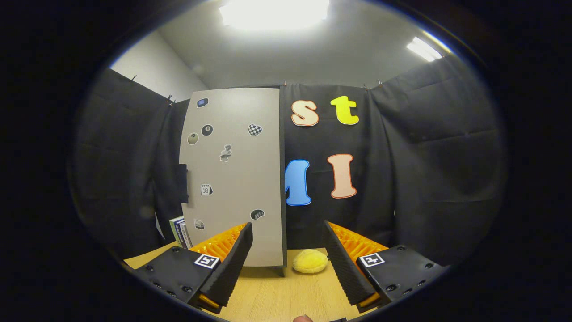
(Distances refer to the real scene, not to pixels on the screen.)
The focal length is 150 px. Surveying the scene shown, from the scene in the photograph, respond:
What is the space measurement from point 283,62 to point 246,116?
2.395m

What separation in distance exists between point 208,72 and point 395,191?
354.9cm

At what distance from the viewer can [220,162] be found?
412mm

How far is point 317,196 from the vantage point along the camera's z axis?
2.910 feet

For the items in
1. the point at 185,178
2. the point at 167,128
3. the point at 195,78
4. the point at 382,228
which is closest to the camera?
the point at 185,178

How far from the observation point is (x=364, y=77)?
6.348ft

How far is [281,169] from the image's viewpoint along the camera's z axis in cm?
41.6

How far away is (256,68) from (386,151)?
2.652 metres

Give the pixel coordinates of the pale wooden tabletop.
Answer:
[277, 299]

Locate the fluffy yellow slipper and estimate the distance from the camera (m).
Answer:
(310, 261), 0.470 m

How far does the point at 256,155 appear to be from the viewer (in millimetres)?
418

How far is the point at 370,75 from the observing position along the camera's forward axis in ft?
6.083

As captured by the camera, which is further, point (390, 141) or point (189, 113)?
point (390, 141)

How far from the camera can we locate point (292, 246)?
855 mm

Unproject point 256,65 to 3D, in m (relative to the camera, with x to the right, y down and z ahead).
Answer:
(-0.591, -2.102, 1.974)

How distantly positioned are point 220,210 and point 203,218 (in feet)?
0.259

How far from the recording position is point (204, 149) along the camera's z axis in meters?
0.413

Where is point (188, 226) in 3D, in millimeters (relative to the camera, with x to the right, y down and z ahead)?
(-353, 240, 379)

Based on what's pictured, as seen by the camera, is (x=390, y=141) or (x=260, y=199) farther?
(x=390, y=141)
